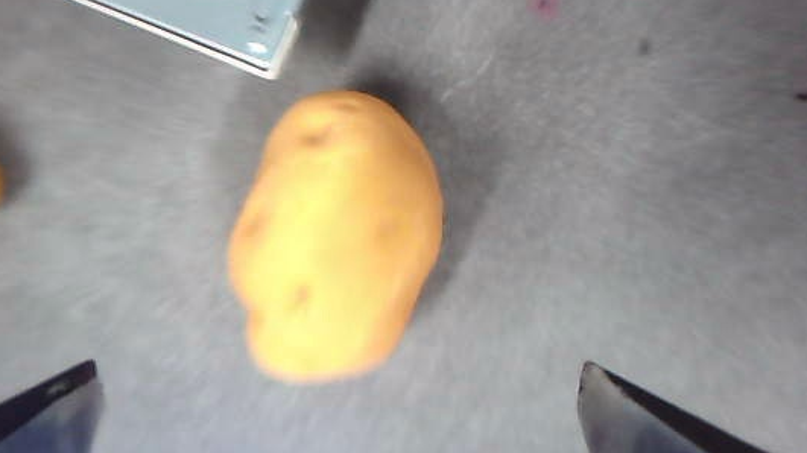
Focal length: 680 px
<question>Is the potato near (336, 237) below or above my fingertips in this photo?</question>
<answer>Above.</answer>
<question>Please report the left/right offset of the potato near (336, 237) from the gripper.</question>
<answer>2 millimetres to the left.</answer>
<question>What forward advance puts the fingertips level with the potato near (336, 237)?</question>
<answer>71 millimetres.</answer>
